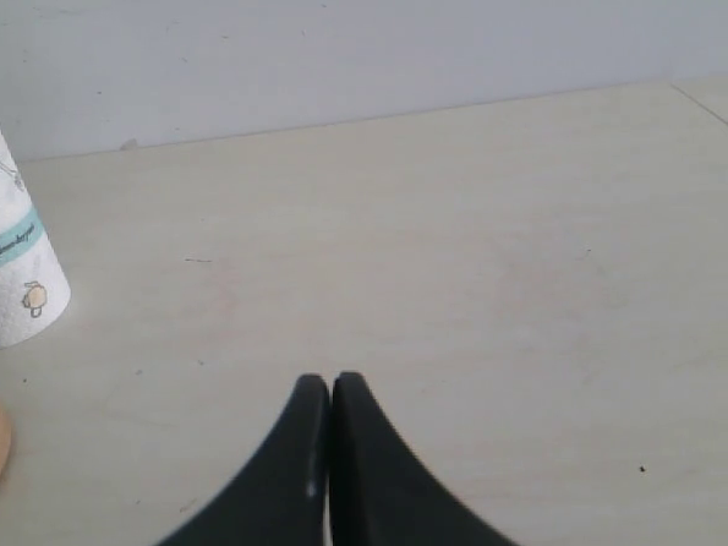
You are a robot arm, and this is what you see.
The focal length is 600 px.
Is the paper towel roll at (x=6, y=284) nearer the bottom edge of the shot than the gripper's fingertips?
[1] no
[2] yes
[1] no
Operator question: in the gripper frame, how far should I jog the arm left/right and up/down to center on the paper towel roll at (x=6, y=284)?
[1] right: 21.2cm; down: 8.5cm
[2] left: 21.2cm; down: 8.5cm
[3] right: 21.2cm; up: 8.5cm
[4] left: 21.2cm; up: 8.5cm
[2] left: 21.2cm; down: 8.5cm
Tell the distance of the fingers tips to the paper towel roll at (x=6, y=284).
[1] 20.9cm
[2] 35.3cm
[2] 35.3cm
